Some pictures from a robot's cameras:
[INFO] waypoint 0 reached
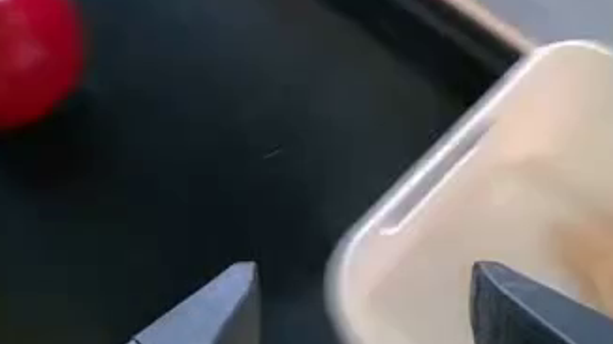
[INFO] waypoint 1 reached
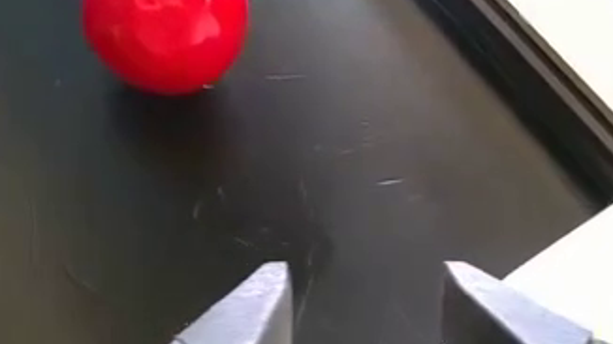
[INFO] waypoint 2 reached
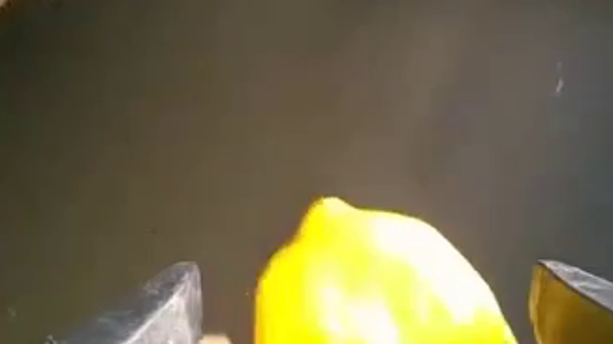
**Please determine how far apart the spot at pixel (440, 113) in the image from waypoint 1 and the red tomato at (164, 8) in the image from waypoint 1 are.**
roughly 14.6 centimeters

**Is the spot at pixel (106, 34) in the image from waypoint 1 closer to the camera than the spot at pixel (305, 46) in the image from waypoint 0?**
yes

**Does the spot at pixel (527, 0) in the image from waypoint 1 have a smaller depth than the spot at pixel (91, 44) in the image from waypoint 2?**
no

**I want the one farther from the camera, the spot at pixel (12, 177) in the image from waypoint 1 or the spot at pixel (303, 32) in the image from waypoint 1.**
the spot at pixel (303, 32) in the image from waypoint 1

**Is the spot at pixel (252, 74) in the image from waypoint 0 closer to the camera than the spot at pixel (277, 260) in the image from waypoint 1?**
no

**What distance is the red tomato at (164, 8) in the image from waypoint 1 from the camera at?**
roughly 23.9 centimeters

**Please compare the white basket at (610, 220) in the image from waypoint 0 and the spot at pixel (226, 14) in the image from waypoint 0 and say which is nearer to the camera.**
the white basket at (610, 220) in the image from waypoint 0

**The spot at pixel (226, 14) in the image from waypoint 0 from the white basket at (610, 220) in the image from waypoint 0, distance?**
roughly 20.5 centimeters

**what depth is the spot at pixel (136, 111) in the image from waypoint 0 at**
roughly 28.6 centimeters

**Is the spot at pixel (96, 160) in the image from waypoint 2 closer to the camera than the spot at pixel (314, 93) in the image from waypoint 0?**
yes

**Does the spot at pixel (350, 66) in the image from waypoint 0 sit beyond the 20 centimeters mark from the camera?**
yes

